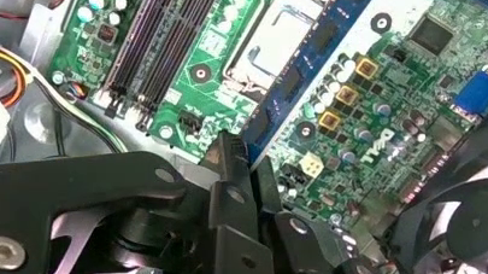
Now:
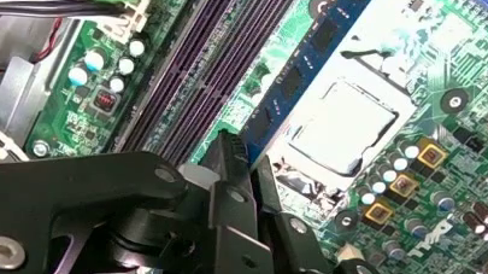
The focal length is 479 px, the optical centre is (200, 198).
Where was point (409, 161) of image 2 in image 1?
[349, 74]
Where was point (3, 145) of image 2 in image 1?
[29, 72]
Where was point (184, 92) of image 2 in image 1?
[167, 25]
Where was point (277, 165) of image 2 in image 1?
[244, 83]
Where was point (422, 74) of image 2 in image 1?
hidden
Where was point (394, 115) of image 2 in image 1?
hidden
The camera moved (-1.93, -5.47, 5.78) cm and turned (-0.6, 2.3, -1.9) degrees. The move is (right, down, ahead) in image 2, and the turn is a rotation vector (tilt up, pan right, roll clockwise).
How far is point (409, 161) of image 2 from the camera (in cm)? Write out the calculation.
Match in image 1: (349, 74)
Lens distortion: small
With the camera's turn undone = (349, 74) rotated by (0.6, -2.3, 1.9) degrees = (333, 75)
Shift in y = 75 - 161 = -86 px
Pixels from centre = 75 - 198 = -123 px
Depth = (focal length × move down - pixels from centre × move ahead) / shift = (479 × (-5.47) - (-123) × 5.78) / (-86) = (-2620.13 - (-710.94)) / (-86) = -1909.19 / (-86) = 22.2 cm
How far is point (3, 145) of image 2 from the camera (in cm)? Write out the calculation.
Match in image 1: (29, 72)
Lens distortion: small
With the camera's turn undone = (29, 72) rotated by (0.6, -2.3, 1.9) degrees = (11, 59)
Shift in y = 59 - 145 = -86 px
Pixels from centre = 59 - 198 = -139 px
Depth = (focal length × move down - pixels from centre × move ahead) / shift = (479 × (-5.47) - (-139) × 5.78) / (-86) = (-2620.13 - (-803.42)) / (-86) = -1816.71 / (-86) = 21.1 cm
